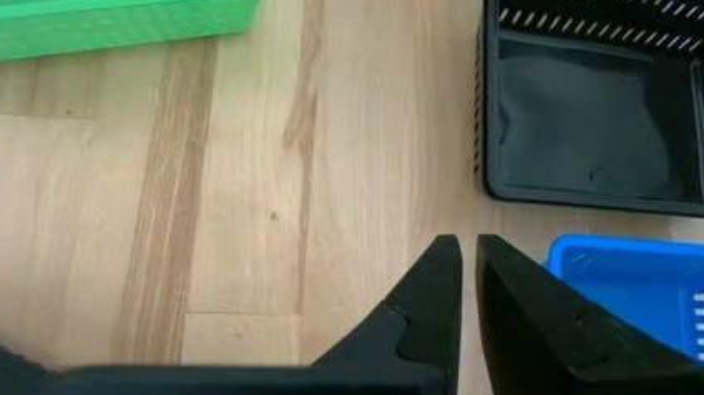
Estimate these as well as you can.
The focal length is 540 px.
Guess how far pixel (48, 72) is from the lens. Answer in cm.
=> 24.3 centimetres
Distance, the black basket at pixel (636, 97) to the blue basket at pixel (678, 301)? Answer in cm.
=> 10.6 centimetres
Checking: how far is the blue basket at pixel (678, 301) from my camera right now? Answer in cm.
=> 25.2 centimetres
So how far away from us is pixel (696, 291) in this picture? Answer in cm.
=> 24.5 centimetres
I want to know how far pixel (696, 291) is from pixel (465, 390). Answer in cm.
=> 12.3 centimetres
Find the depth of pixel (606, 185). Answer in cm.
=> 25.5 centimetres
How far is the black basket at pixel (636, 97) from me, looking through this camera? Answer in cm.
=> 26.6 centimetres
